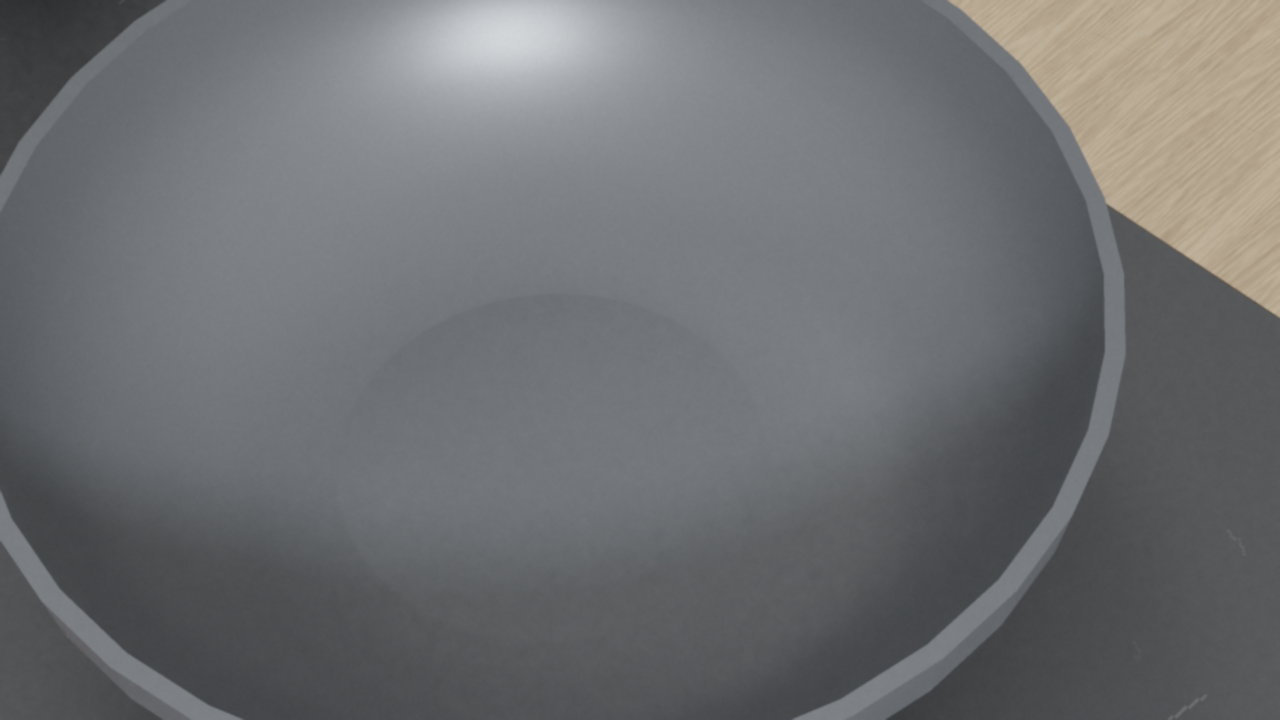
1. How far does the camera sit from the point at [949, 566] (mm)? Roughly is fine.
426
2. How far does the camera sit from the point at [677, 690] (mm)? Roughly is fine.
430
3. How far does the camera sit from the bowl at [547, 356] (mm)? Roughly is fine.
472
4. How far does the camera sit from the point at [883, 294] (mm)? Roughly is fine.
468
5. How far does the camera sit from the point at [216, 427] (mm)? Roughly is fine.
459
